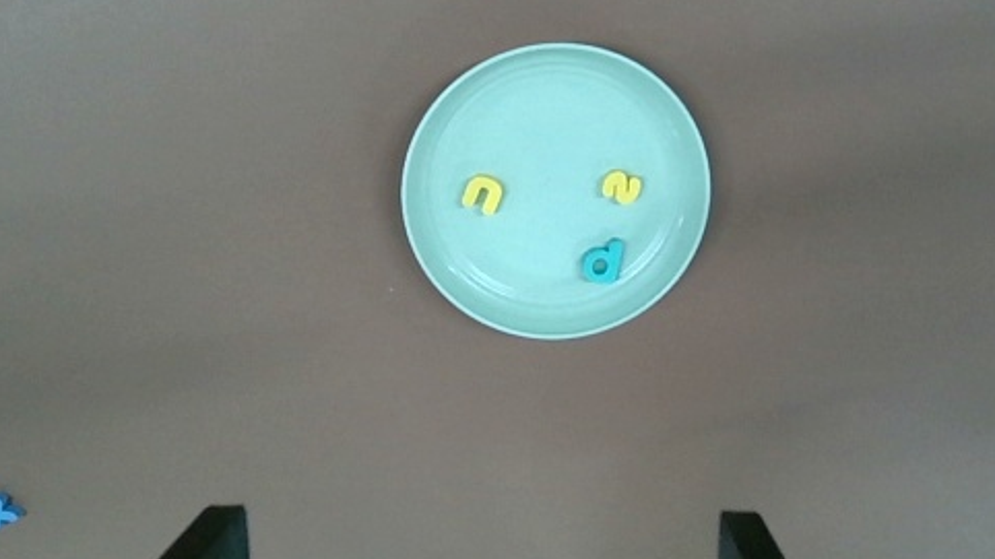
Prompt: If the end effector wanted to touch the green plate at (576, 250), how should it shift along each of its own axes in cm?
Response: 3.7 centimeters right, 0.7 centimeters up and 38.7 centimeters forward in the hand's frame.

